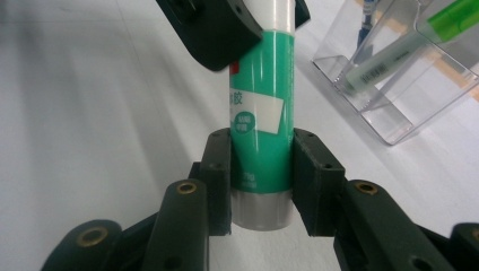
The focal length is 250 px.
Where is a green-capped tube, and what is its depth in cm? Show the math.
Pixel: (261, 72)
Edge pixels: (230, 114), (291, 115)
Span in pixels = √((291 − 230)² + (115 − 114)²) = 61 px
Real span ≈ 2.3 cm
Distance from the camera = focal length × real span / span in pixels = 250 × 2.3 / 61 = 9.4 cm
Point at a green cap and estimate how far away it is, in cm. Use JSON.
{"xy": [458, 17], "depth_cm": 19.1}
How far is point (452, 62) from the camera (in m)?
0.169
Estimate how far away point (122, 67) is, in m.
0.206
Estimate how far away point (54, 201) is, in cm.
13.6
